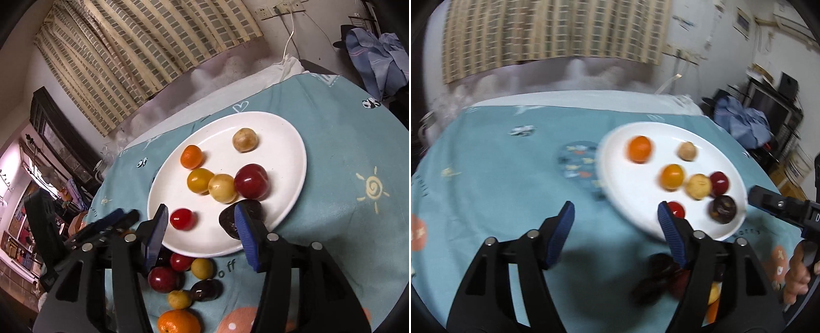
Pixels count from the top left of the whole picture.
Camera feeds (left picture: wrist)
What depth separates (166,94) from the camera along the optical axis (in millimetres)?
994

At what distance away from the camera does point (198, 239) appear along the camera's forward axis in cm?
18.5

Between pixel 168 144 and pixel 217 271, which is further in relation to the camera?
pixel 168 144

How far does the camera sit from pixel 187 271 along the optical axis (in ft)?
0.55

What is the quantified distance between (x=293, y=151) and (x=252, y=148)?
0.08 metres

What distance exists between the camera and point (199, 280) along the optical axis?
0.15m

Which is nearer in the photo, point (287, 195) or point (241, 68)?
point (287, 195)

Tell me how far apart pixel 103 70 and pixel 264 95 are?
1028 mm

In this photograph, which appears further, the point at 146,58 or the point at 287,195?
the point at 146,58

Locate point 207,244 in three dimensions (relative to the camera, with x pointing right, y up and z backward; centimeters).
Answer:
(0.6, -9.2, -17.1)

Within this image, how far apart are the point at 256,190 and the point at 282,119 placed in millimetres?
120

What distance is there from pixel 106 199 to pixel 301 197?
0.51 m

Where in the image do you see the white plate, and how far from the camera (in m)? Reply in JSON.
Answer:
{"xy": [294, 143], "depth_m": 0.173}

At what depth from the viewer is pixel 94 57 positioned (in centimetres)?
66.7

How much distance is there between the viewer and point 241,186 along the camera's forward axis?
169 mm

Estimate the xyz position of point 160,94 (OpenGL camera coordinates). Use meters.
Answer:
(-0.292, 0.511, -0.995)

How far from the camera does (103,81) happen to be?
2.882 ft

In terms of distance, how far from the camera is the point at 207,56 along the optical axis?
71.9 cm
